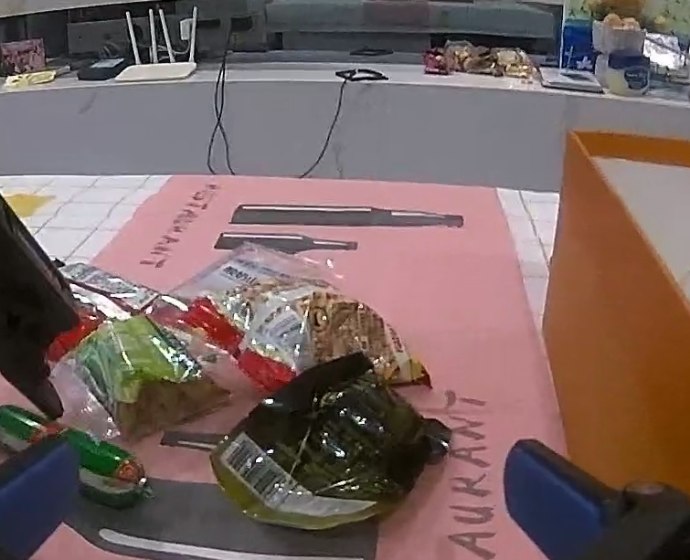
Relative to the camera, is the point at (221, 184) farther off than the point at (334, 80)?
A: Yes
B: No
B: No
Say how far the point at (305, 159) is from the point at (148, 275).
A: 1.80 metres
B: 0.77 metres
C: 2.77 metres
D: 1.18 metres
D: 1.18 metres
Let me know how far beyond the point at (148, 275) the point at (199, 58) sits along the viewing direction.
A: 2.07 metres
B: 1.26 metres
B: 1.26 metres
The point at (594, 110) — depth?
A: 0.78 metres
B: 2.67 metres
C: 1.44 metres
C: 1.44 metres
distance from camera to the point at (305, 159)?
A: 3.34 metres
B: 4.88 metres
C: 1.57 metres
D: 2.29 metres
C: 1.57 metres
